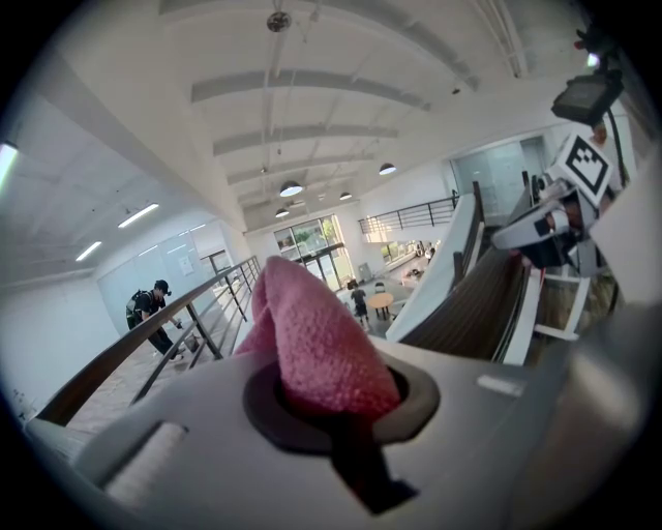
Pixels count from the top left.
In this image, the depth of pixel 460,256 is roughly 2.5 meters.
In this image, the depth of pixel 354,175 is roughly 6.9 meters.
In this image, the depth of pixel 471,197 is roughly 3.1 meters.
